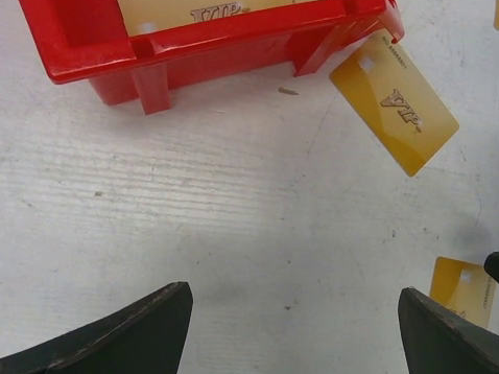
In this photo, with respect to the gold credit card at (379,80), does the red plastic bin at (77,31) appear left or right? left
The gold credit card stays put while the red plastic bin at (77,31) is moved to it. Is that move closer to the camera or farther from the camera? farther
